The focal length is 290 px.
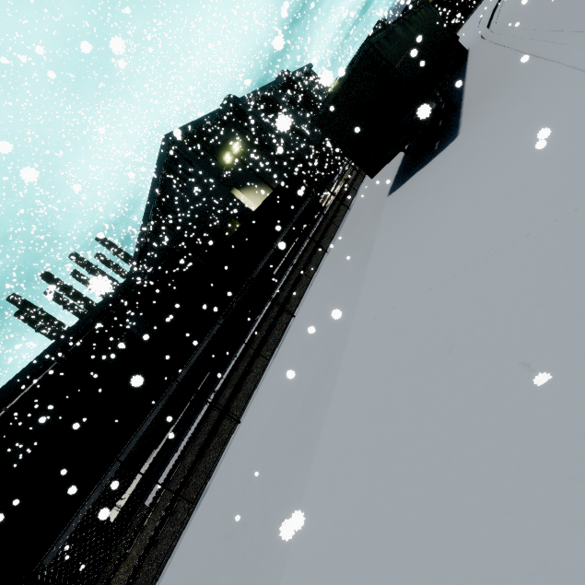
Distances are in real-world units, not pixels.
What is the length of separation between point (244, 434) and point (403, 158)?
40.1 ft

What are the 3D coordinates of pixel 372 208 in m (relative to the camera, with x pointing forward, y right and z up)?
(13.42, 3.65, 3.83)

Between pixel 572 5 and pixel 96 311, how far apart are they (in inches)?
1349

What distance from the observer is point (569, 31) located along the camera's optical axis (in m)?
7.48

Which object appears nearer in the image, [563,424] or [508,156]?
[563,424]

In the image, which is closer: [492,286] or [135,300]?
[492,286]

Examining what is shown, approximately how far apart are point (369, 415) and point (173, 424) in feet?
53.6

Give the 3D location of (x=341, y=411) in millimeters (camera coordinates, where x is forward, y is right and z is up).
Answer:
(4517, 748, -1815)

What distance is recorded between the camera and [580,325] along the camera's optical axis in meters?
2.55

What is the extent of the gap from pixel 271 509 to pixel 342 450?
7.44 feet

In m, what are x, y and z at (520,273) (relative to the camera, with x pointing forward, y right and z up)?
(3.46, 2.67, 0.23)

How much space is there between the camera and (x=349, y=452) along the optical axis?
3.81 meters

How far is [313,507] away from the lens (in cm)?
370

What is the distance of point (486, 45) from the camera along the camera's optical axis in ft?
46.1

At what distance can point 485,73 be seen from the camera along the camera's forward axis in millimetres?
10912

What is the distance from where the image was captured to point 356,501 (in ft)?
10.7

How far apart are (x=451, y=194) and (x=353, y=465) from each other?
5.75m

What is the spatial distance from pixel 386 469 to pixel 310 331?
174 cm

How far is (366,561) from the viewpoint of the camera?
107 inches

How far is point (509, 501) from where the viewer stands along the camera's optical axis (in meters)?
2.17

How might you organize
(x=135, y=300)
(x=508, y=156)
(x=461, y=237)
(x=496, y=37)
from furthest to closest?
(x=135, y=300) > (x=496, y=37) > (x=508, y=156) > (x=461, y=237)

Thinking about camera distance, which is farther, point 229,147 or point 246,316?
point 229,147

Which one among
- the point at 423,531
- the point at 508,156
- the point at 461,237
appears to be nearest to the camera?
the point at 423,531
